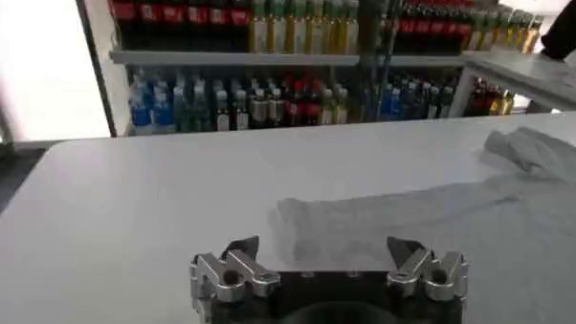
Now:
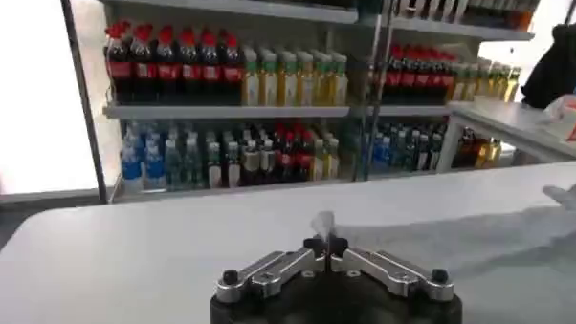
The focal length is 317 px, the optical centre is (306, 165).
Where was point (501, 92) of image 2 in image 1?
[520, 42]
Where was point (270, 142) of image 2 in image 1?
[278, 92]
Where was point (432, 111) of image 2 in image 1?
[446, 61]
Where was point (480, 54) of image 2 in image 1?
[501, 1]
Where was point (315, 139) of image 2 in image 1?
[323, 89]
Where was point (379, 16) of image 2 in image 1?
out of view
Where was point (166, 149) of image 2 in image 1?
[174, 97]
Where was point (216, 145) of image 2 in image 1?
[224, 94]
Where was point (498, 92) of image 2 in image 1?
[516, 42]
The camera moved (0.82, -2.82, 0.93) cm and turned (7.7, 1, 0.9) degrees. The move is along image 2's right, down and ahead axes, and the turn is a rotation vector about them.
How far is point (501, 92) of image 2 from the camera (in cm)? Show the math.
Match in image 1: (520, 42)
Lens distortion: small
Corrected for the turn = (520, 42) rotated by (-7.7, -1, -0.9) degrees = (502, 87)
Disparity in y = 87 - 92 = -5 px, too small to triangulate
Depth ≈ 158.2 cm
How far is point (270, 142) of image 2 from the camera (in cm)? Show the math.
Match in image 1: (278, 92)
Lens distortion: small
Corrected for the turn = (278, 92) rotated by (-7.7, -1, -0.9) degrees = (272, 136)
Disparity in y = 136 - 142 = -6 px, too small to triangulate
Depth ≈ 126.4 cm
